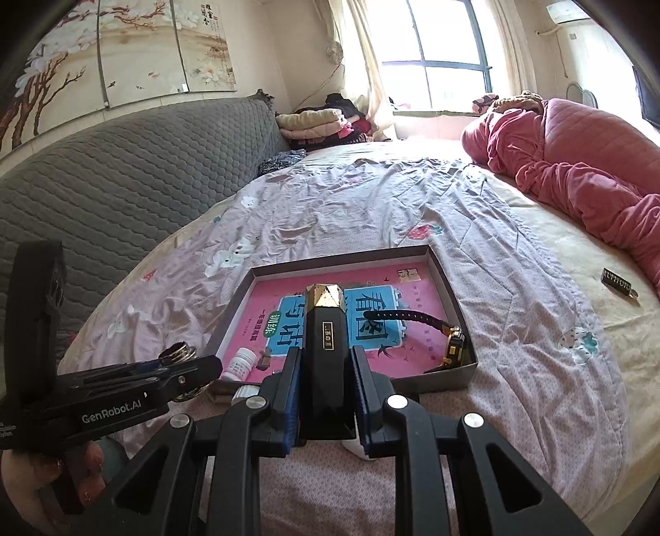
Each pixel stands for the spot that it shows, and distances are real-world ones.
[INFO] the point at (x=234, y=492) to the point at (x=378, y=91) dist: 2.9 m
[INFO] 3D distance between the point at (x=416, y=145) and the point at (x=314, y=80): 1.8 m
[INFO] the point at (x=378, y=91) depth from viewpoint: 2.0 m
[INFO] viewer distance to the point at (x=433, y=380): 0.2 m
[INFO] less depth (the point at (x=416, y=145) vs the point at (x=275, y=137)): the point at (x=416, y=145)
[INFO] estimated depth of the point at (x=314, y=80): 2.1 m
